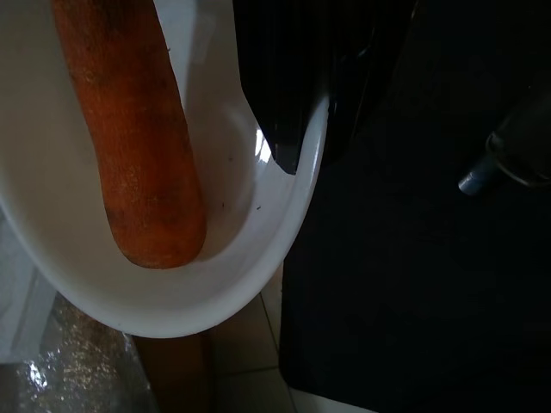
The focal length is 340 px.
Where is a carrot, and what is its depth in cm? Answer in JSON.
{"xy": [139, 147], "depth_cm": 10.1}
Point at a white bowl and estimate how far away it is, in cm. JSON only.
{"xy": [171, 302], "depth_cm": 11.0}
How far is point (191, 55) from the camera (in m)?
0.14
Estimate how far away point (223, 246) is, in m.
0.12
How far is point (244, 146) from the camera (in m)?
0.13
